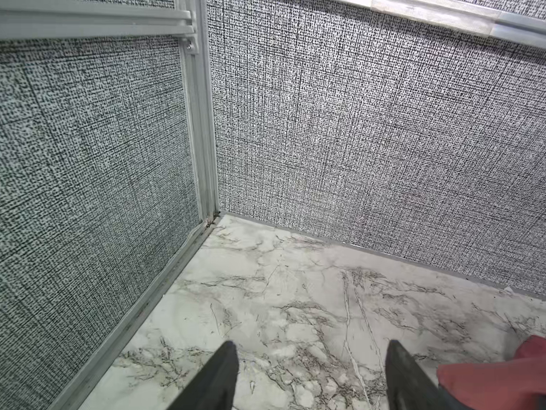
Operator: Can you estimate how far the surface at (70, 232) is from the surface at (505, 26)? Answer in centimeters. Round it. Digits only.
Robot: 69
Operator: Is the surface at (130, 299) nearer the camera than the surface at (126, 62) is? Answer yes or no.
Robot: No
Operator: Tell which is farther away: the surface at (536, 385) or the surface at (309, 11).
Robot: surface at (309, 11)
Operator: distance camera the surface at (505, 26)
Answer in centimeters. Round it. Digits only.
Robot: 33
